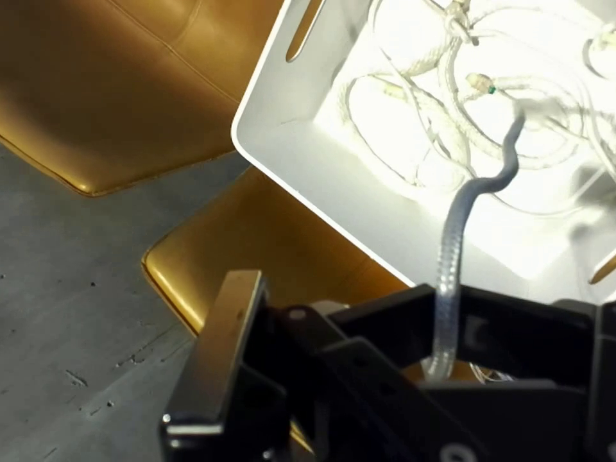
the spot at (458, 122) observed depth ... 52.5 cm
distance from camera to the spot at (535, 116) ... 49.5 cm
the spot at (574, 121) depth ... 47.8 cm
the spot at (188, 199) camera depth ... 77.5 cm
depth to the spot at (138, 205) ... 71.3 cm
